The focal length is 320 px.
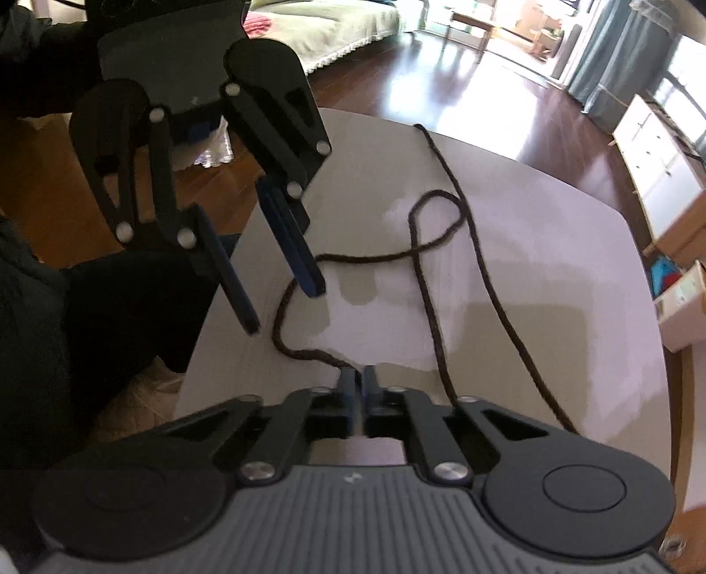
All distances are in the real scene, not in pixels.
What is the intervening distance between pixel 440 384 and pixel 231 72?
21.5 cm

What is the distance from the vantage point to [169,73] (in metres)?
0.115

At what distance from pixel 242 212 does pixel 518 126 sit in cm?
174.1

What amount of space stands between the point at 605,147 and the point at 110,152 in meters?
2.965

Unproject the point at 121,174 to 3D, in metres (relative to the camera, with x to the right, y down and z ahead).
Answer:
(-0.099, -0.053, 0.109)

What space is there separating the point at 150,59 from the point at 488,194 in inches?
11.19

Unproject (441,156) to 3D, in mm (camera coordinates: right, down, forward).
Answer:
(86, -132, 285)

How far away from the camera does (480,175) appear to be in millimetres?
288

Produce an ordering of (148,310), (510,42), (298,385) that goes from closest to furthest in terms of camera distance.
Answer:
(298,385) → (148,310) → (510,42)

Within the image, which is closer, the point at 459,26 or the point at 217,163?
the point at 217,163

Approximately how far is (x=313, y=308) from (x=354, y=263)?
44 mm

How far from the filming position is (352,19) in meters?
1.449

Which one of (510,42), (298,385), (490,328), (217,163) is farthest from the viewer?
(510,42)

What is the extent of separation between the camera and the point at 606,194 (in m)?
1.482

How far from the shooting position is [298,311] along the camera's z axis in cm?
20.1

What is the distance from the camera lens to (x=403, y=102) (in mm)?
1624

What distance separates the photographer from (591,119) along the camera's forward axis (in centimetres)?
202.4

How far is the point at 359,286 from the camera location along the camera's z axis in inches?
8.51

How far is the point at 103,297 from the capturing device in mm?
313

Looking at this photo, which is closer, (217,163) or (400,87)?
(217,163)

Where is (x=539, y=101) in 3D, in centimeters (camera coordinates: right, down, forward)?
(153.9, -159.4, 201.2)

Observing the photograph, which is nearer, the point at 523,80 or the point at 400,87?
the point at 400,87

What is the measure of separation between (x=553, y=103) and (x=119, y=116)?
3.112m
